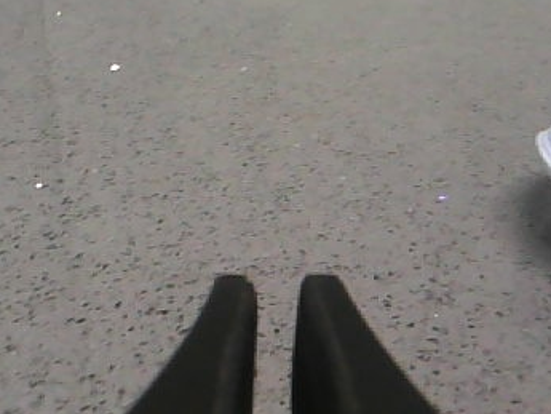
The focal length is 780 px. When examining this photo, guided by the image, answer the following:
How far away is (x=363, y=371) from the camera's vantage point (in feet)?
0.291

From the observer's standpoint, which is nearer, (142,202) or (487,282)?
(487,282)

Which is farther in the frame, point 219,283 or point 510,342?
point 510,342

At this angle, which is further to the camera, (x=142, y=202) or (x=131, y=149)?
(x=131, y=149)

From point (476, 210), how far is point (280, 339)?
0.372ft

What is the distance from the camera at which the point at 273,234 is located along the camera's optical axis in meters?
0.299

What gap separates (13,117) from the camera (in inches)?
14.79

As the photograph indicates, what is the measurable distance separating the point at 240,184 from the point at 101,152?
0.067 metres

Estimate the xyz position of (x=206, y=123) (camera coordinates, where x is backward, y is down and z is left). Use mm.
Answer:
(-381, -40, 33)

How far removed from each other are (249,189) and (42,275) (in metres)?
0.093

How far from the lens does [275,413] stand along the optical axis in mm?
224

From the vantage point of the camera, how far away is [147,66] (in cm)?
44.1

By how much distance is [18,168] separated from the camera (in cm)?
33.3

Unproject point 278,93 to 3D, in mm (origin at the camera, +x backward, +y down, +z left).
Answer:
(-416, -60, -2)

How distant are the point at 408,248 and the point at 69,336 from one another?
0.124 meters

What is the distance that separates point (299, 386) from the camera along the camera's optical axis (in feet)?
0.354

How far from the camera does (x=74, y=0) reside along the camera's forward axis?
0.541 m

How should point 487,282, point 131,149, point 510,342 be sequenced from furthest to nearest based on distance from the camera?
point 131,149
point 487,282
point 510,342

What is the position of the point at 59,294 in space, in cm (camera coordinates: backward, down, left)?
(-26.2, 2.8, 7.0)

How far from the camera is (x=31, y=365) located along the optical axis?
23.5 cm

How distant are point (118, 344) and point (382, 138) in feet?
0.590

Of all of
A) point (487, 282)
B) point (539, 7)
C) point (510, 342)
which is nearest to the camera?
point (510, 342)
